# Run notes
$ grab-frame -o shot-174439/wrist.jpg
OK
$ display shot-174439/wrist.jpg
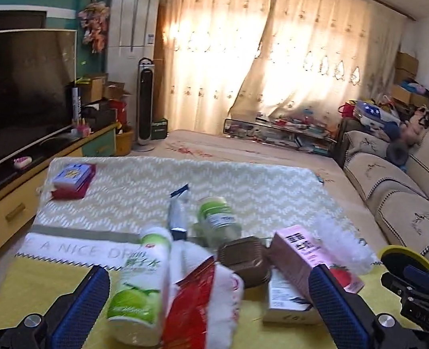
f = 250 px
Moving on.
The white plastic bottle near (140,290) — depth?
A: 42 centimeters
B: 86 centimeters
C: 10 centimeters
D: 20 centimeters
D
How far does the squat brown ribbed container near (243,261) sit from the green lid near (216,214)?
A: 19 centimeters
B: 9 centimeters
B
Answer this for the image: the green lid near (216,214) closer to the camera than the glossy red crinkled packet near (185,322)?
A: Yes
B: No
B
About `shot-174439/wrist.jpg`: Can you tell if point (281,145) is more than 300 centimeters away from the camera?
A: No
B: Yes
A
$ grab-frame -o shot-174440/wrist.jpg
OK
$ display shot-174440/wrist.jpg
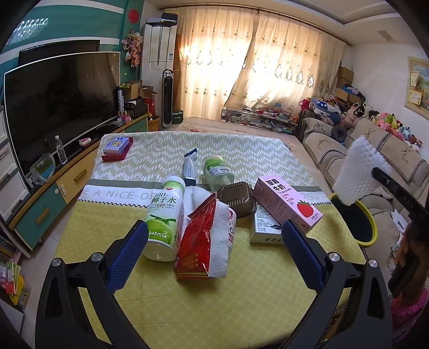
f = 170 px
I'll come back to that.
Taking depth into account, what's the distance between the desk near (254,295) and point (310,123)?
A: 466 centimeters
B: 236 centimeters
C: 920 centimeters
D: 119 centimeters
B
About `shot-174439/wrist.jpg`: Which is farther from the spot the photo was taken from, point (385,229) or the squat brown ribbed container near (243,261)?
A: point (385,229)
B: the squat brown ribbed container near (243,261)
A
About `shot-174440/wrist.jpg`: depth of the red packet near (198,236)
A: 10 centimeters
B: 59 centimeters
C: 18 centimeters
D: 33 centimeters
C
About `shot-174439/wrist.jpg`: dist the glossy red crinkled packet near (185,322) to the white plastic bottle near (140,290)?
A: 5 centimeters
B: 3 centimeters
A
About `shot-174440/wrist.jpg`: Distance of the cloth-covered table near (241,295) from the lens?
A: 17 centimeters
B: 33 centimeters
A
